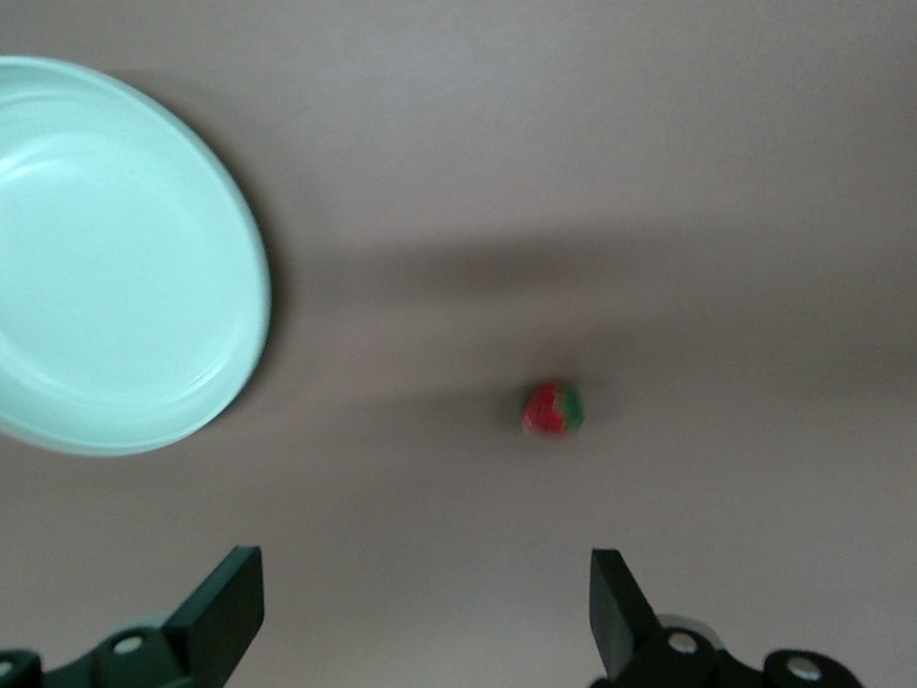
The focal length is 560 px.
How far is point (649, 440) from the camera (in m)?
0.33
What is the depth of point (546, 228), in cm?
29.2
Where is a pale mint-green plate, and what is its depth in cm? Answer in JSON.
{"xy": [135, 287], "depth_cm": 29.8}
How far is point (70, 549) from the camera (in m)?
0.36
